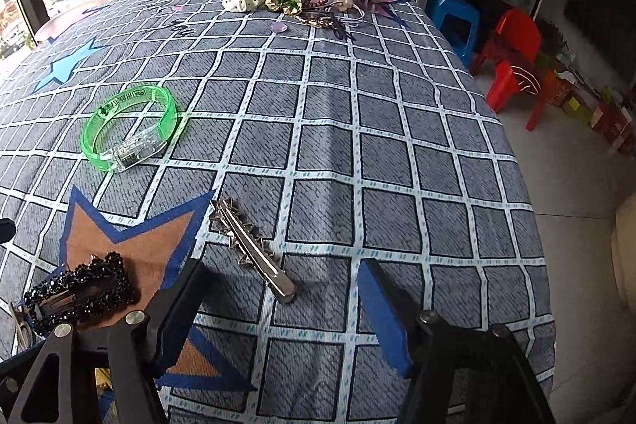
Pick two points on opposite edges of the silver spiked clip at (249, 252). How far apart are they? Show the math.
Physical size ≈ 1.4 cm
Opposite edges: (239, 260), (263, 243)
Size in pixels = √((263 − 239)² + (260 − 243)²) = 29 px
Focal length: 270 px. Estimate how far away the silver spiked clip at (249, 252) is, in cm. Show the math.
Distance = focal length × physical size / size in pixels = 270 × 1.4 / 29 = 13.0 cm
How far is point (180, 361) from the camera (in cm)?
9.9
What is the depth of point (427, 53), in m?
0.24
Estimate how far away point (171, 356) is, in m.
0.07
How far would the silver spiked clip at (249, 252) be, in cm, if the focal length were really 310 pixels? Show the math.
Distance = focal length × physical size / size in pixels = 310 × 1.4 / 29 = 15.0 cm
